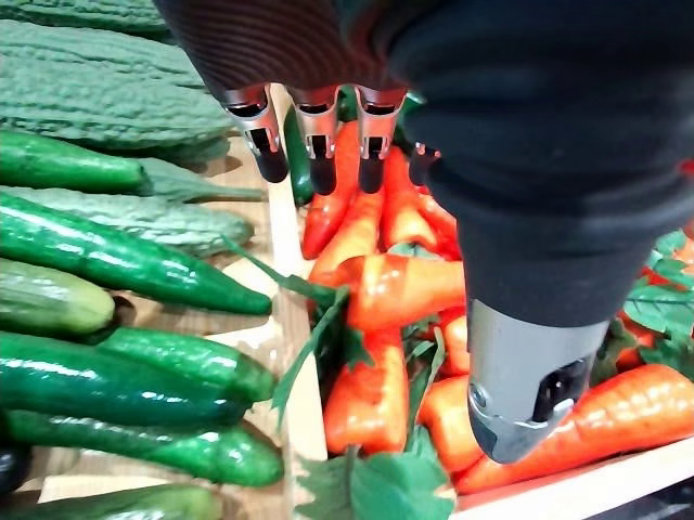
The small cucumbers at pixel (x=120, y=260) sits 18 centimeters from the camera.
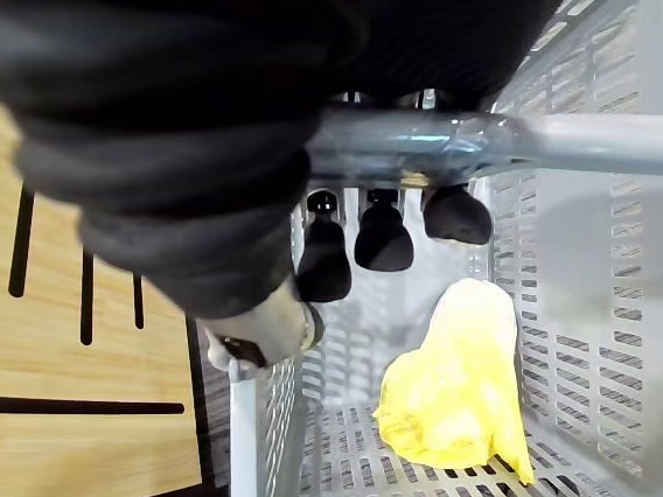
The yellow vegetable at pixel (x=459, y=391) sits 27 centimeters from the camera.
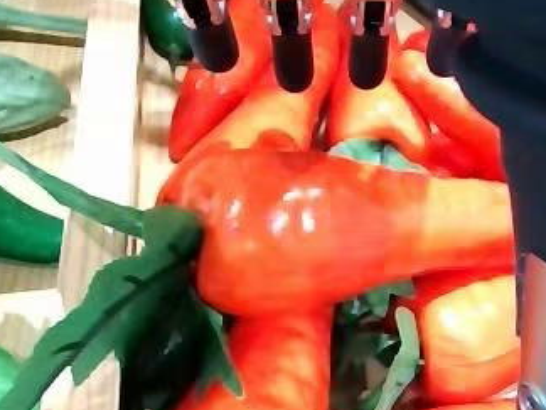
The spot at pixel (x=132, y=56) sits 19 centimeters from the camera.
